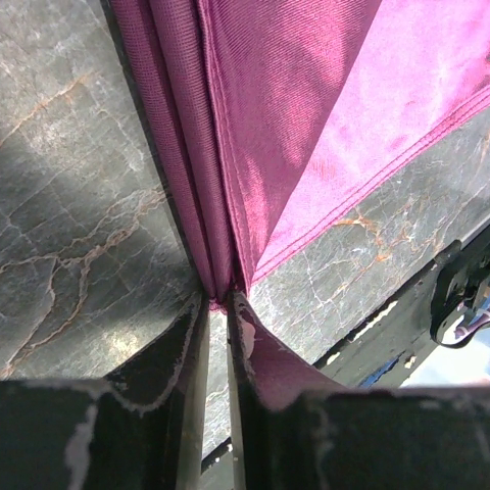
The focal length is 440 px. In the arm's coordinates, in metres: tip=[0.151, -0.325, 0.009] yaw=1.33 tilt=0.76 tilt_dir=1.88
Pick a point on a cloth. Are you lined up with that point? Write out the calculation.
Cloth: pixel (301, 92)
Spot straight below the gripper: (205, 295)
Gap right in the picture ≈ 0.036 m
Gap up in the picture ≈ 0.064 m
Picture right, in the arm's axes = (cos(yaw), sin(yaw)) = (cos(1.33), sin(1.33)) = (0.238, 0.971)
Picture up, in the arm's axes = (-sin(yaw), cos(yaw)) = (-0.971, 0.238)
Move = gap right × picture right + gap up × picture up = 0.036 × (0.238, 0.971) + 0.064 × (-0.971, 0.238) = (-0.054, 0.050) m
Target = tip + move = (0.151, -0.325) + (-0.054, 0.050) = (0.097, -0.275) m
Length of the move = √((-0.054)² + 0.050²) = 0.074 m
Lined up (within 0.02 m)? 0.074 ≥ 0.02, so no
